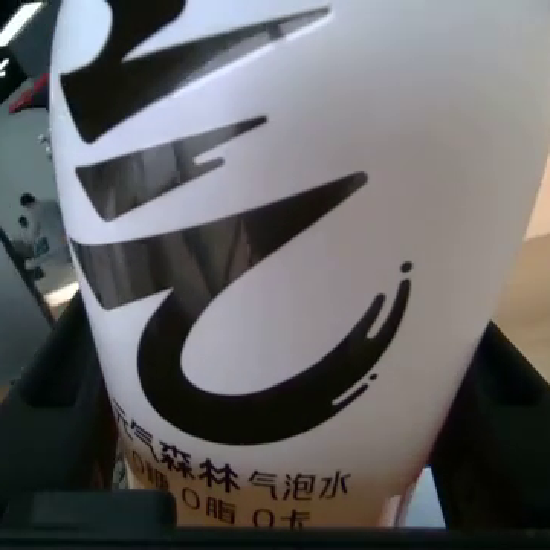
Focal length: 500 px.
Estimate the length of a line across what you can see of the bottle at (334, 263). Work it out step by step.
Actual size ≈ 6.1 cm
Endpoints: (75, 263), (509, 263)
Apparent size = 509 − 75 = 434 px
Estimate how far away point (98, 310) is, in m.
0.074
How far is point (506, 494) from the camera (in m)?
0.069
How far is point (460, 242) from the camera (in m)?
0.062
